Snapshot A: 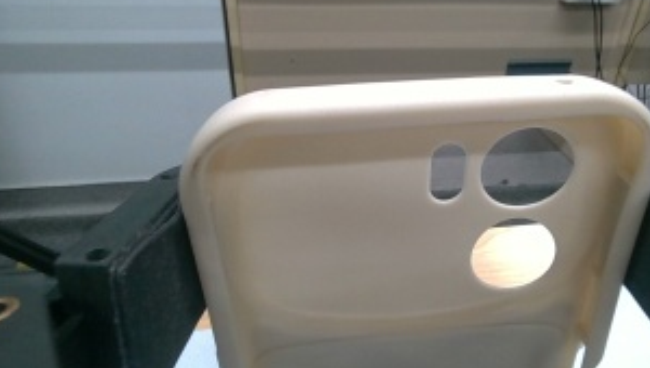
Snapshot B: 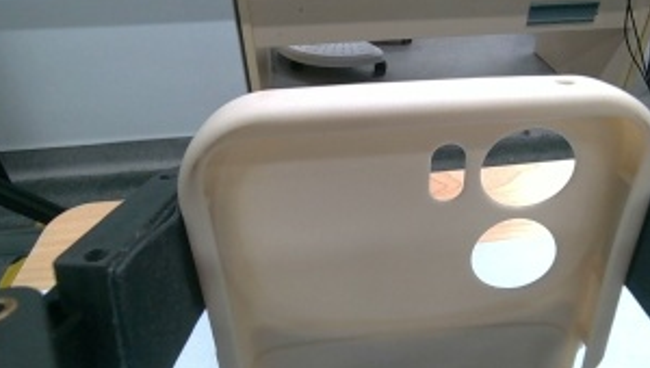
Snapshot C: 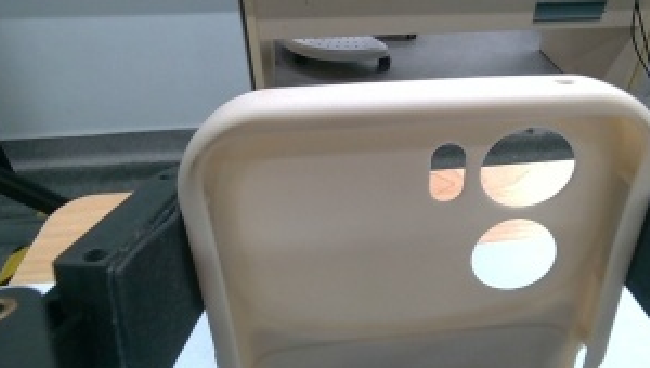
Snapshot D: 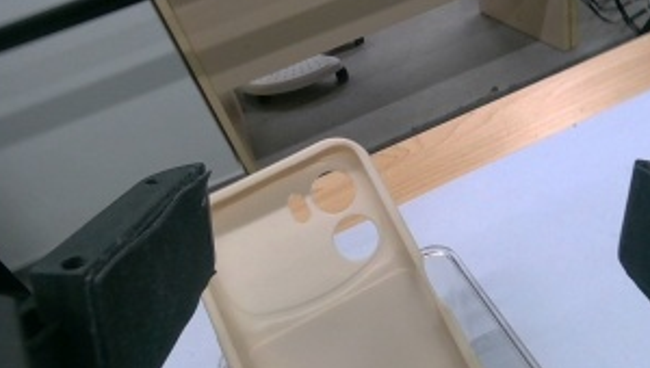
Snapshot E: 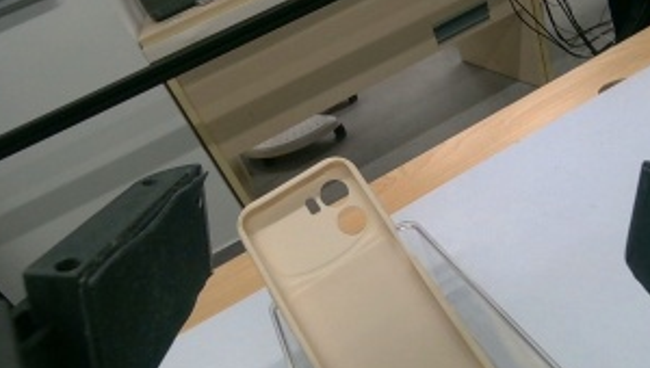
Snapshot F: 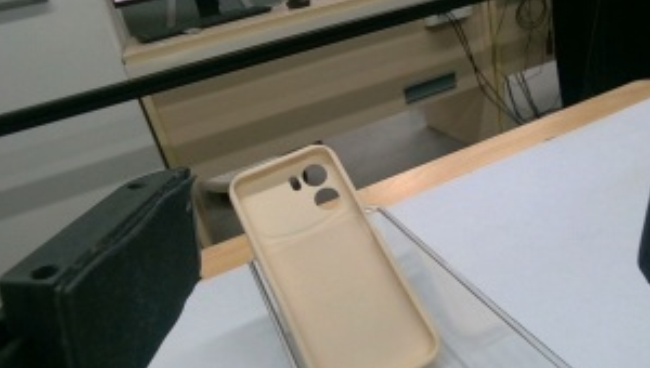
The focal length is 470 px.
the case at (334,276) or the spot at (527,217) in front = The case at (334,276)
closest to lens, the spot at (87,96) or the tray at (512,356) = The tray at (512,356)
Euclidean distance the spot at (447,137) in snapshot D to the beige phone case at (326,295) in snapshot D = 0.25 m
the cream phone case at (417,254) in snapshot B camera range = 0.09 m
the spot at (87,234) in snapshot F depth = 0.07 m
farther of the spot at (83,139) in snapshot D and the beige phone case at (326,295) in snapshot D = The spot at (83,139) in snapshot D
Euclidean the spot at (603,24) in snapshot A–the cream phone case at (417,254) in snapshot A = 1.55 m
